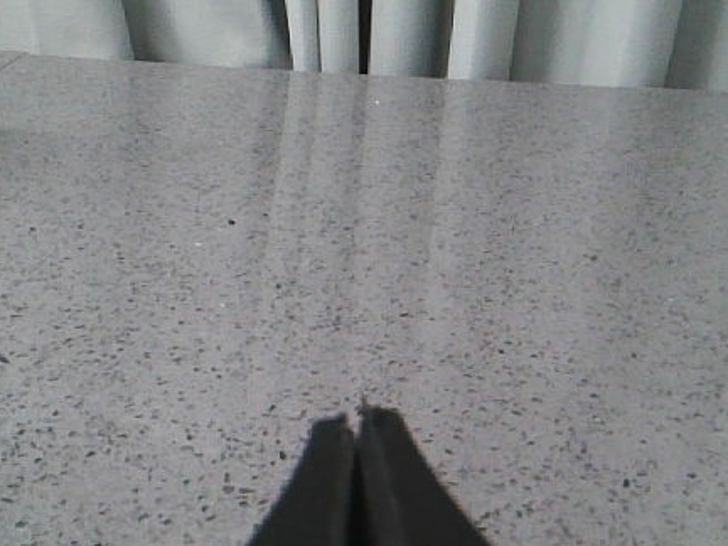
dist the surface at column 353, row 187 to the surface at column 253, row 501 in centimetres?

21.5

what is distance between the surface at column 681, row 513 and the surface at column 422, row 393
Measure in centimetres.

8.0

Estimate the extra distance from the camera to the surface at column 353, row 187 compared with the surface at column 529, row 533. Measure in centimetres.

19.2

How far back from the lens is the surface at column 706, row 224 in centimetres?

38.7

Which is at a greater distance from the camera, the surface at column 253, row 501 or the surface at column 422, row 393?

surface at column 422, row 393

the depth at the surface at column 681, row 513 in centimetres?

22.2

